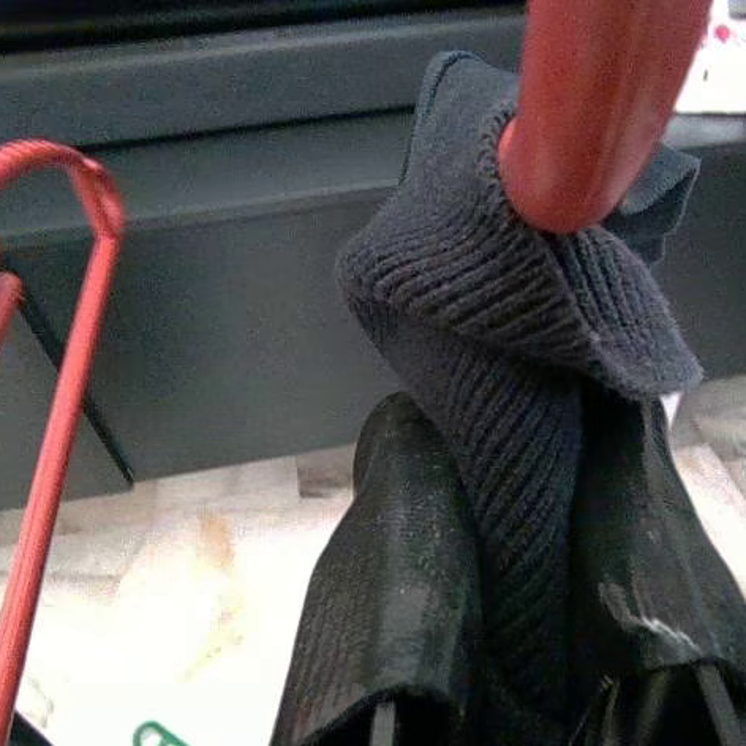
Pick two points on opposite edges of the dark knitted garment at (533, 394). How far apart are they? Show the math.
True size: about 2.8 cm
Opposite edges: (436, 425), (685, 347)
Size in pixels = sqrt((685 - 436)^2 + (425 - 347)^2) = 261 px
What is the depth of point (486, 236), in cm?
6.1
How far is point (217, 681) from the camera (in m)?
0.737
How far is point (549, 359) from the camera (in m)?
0.062
